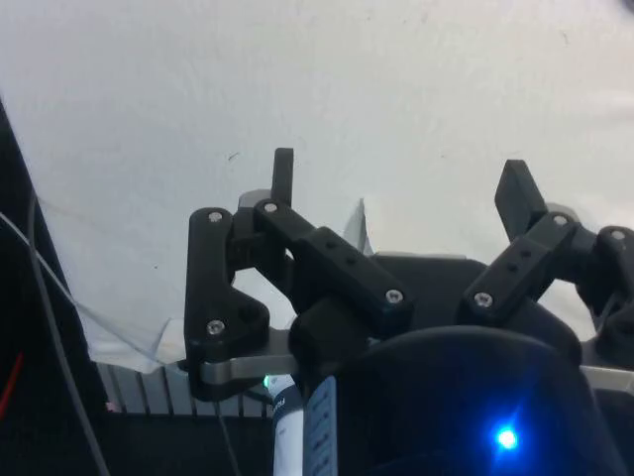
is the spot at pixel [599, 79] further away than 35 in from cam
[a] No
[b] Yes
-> a
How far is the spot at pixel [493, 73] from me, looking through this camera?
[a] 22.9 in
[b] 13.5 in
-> a
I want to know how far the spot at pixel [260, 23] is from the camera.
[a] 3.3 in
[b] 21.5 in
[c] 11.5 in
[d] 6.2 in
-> b
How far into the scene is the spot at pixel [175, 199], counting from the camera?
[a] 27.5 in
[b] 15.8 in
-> a
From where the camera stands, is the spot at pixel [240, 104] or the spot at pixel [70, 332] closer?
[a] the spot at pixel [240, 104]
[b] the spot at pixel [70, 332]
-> a
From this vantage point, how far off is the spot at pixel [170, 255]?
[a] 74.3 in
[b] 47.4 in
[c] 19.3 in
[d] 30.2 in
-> d
